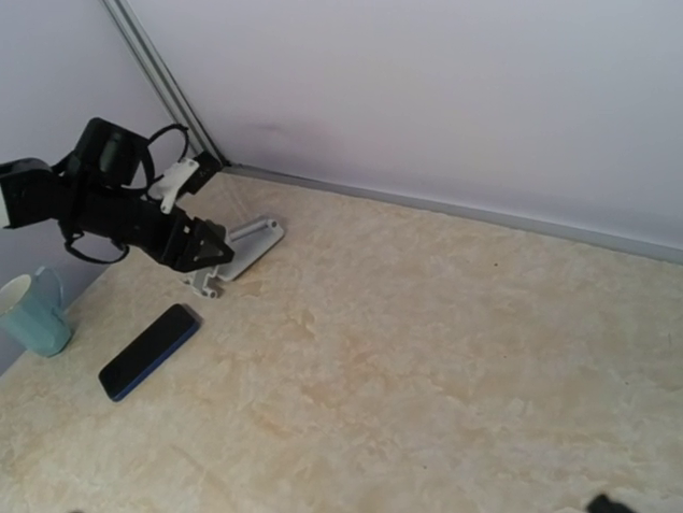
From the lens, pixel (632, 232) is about 54.1 centimeters away.
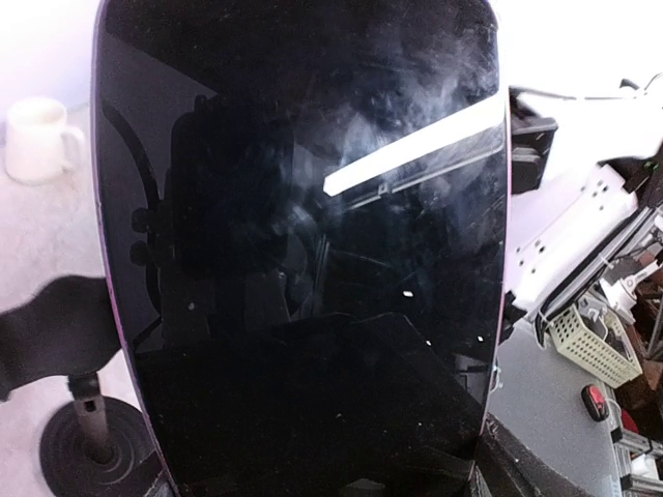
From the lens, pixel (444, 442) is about 6.9 centimeters away.
